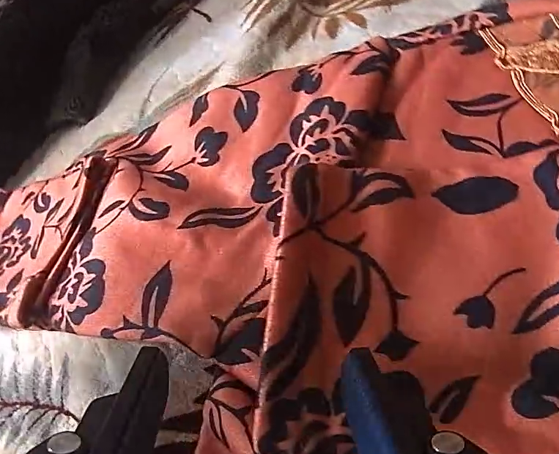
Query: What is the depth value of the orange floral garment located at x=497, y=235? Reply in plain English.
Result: 14.3 centimeters.
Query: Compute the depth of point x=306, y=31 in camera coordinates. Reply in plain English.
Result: About 29.3 centimeters from the camera.
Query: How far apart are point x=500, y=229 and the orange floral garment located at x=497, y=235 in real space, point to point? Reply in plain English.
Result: 0.3 centimeters or so.
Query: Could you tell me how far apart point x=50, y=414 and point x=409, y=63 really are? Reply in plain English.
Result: Best guess: 26.2 centimeters.
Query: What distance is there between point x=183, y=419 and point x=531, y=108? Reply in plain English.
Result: I'd say 20.0 centimeters.
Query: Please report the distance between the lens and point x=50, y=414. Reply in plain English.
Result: I'd estimate 19.8 centimeters.
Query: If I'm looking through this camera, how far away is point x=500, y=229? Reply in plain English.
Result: Maybe 14.4 centimeters.
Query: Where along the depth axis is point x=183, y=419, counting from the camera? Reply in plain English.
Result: About 17.1 centimeters from the camera.
